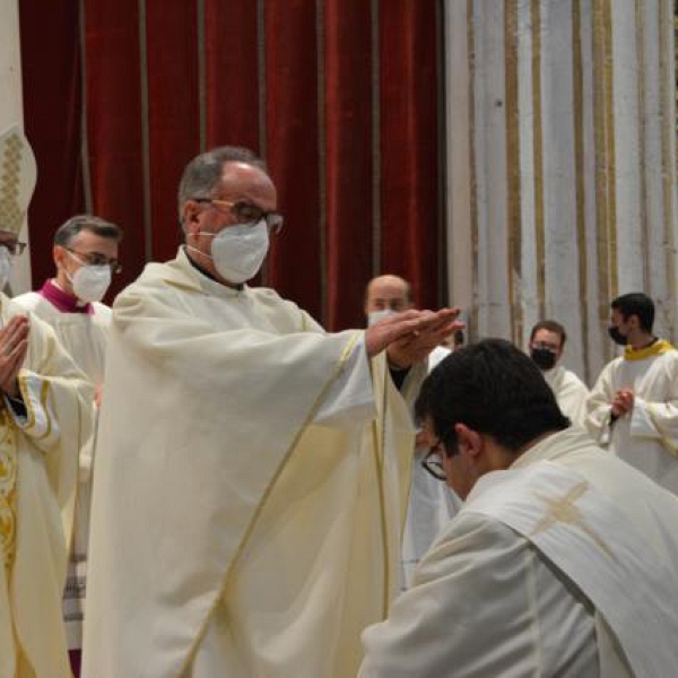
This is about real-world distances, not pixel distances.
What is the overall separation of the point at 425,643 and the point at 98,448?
72.5 inches

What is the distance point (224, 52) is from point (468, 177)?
1520mm

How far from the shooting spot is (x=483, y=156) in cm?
820

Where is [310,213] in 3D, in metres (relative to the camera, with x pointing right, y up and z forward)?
(-0.16, 0.70, 8.23)

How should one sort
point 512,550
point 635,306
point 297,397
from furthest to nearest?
1. point 635,306
2. point 297,397
3. point 512,550

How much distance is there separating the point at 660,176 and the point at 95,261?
369 cm

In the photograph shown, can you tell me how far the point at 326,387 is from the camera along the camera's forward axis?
356cm

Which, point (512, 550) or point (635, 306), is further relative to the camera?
point (635, 306)

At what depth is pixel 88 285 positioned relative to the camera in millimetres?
5996

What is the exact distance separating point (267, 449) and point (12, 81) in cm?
456

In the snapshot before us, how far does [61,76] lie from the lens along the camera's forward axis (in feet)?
25.8

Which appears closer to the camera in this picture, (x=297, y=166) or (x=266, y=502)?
(x=266, y=502)

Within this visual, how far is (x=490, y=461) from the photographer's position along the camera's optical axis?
2373 millimetres

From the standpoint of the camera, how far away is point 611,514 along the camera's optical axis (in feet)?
7.35

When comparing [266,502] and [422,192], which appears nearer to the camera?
[266,502]

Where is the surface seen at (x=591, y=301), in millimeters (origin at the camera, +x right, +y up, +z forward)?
(1386, 208, 8086)

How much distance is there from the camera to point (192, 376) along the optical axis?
3.65 m

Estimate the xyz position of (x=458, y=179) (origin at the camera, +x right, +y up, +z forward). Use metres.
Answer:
(0.67, 0.90, 8.30)

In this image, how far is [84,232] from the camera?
5.96 m

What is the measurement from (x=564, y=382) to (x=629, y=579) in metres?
5.60

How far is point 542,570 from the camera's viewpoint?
7.04 ft

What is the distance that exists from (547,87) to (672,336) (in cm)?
155

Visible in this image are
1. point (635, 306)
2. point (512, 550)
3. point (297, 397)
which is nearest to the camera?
point (512, 550)
